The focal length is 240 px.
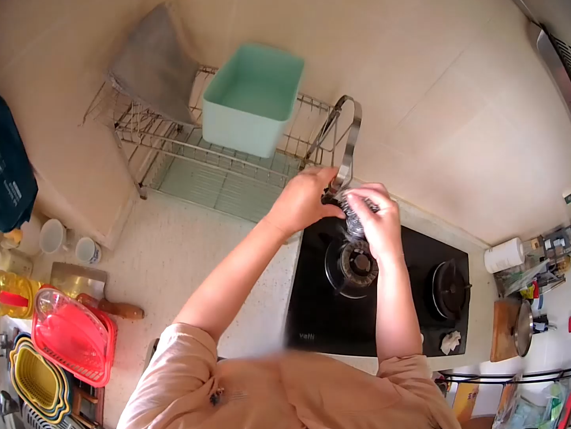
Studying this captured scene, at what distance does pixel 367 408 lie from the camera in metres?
0.203

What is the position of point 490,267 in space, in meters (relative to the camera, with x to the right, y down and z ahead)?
(1.047, 0.261, 0.878)

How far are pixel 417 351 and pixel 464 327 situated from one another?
72.9 centimetres

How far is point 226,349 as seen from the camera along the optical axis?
500 millimetres

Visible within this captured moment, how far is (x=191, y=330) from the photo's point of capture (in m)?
0.275

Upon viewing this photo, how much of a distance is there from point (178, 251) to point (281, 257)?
267mm

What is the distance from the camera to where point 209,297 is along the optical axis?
0.964 ft

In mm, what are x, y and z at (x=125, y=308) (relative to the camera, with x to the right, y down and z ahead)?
(-370, 215, 440)

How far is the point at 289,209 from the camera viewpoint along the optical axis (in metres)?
0.329

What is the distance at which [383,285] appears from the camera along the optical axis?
13.23 inches

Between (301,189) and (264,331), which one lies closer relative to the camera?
(301,189)

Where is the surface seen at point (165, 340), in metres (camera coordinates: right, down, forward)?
(-0.157, 0.163, 0.257)

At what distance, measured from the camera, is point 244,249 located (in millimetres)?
320

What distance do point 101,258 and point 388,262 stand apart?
0.630 meters

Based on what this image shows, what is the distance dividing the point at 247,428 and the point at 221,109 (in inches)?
15.13

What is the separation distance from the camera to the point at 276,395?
0.239m

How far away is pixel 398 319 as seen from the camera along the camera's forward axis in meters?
0.316

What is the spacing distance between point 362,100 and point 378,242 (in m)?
0.497

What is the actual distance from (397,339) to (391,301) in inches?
2.69
